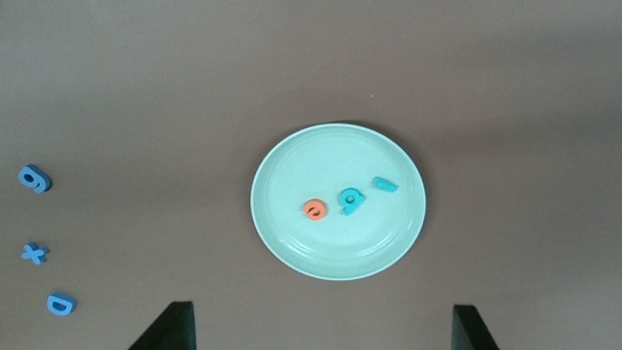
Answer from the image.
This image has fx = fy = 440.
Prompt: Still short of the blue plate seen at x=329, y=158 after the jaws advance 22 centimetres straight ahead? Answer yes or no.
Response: Yes

